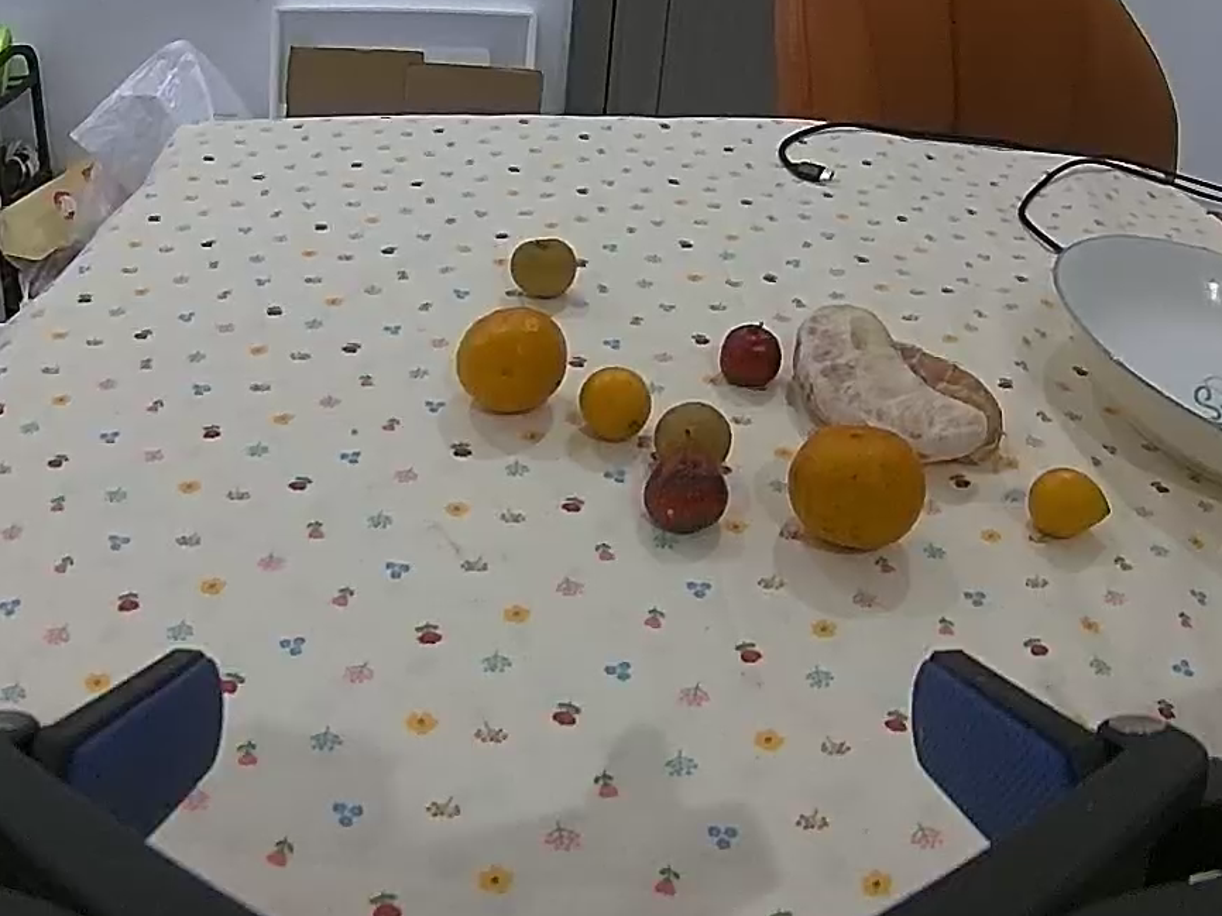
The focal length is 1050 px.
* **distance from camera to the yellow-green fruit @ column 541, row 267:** 17.6 in
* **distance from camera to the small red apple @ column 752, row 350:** 15.8 in
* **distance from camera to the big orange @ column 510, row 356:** 14.4 in
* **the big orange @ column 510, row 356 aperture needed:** 1.5 in
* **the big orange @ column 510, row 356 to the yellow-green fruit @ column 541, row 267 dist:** 3.7 in
